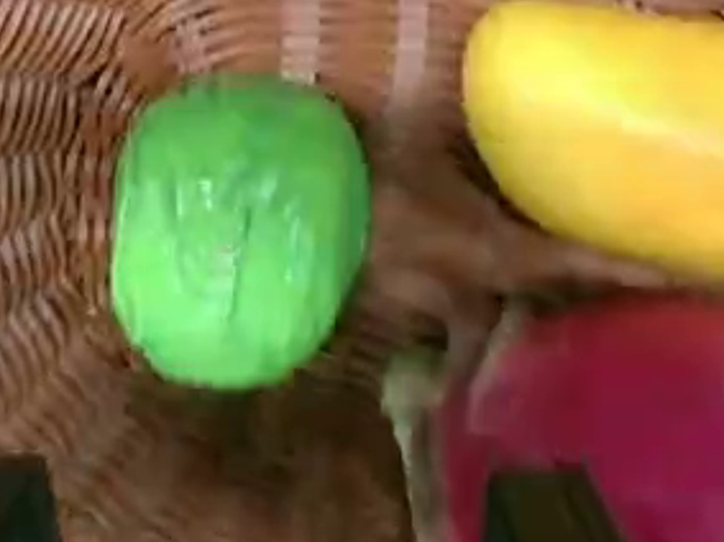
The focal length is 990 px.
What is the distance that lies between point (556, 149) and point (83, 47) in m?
0.131

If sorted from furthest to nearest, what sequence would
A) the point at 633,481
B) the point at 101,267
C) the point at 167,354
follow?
the point at 101,267 → the point at 167,354 → the point at 633,481

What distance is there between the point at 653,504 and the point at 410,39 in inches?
5.50

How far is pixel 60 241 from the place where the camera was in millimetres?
289

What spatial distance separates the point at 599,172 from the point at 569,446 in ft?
0.212

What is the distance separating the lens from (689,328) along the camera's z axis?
0.226 m

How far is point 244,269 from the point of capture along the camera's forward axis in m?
0.215

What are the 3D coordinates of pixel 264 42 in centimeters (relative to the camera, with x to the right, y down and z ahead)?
(-2.8, -6.5, 27.5)

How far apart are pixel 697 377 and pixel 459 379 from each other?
55 mm

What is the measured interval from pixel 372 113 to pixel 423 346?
2.74 inches

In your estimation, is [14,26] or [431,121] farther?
[431,121]

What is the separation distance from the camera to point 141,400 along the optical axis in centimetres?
29.8

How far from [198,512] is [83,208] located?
9.4cm

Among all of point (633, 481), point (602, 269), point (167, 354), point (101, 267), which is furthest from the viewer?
point (101, 267)

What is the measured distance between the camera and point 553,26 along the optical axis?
0.232 m

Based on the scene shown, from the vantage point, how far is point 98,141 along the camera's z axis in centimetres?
28.5

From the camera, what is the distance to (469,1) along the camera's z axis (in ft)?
0.886

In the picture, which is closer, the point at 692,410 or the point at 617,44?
the point at 692,410

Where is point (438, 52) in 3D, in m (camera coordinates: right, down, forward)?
(0.021, -0.061, 0.273)

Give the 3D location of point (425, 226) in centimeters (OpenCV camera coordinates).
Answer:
(1.8, -1.3, 28.4)

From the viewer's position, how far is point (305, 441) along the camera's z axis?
0.305 m

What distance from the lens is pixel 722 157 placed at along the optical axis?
0.226 metres

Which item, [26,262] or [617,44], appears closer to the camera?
[617,44]
